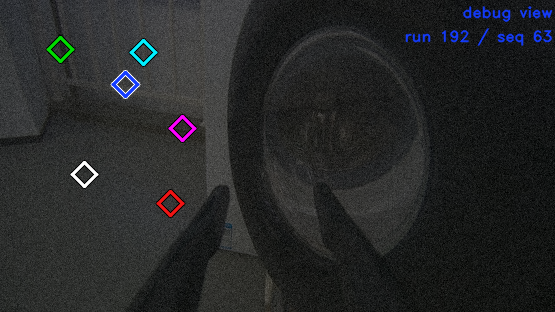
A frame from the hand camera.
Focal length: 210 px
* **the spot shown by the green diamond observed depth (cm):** 121
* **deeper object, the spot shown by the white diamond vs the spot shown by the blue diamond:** spot shown by the blue diamond
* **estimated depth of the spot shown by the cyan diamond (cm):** 114
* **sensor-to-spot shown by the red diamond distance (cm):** 79
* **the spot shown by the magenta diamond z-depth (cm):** 127
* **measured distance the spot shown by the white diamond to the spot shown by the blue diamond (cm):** 63
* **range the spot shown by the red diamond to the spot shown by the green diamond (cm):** 128
